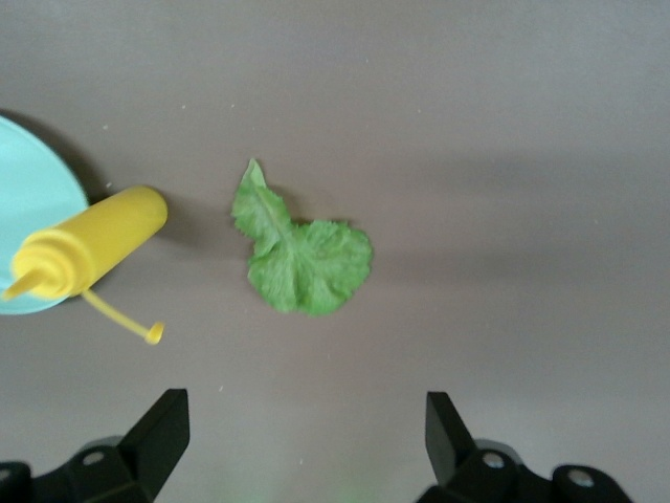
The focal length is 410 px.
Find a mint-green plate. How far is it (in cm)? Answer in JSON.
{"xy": [43, 194], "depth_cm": 37.7}
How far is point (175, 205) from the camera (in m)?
0.391
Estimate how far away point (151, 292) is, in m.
0.427
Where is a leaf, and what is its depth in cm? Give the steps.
Pixel: (308, 267)
Opposite edges: (233, 213), (353, 293)
Apparent span = √((353 - 233)² + (293 - 213)²) = 144 px
Physical span ≈ 14.7 cm
Distance = focal length · physical span / apparent span = 410 · 14.7 / 144 = 41.9 cm
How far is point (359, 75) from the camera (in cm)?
35.0
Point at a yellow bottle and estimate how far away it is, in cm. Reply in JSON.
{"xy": [64, 257], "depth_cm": 25.1}
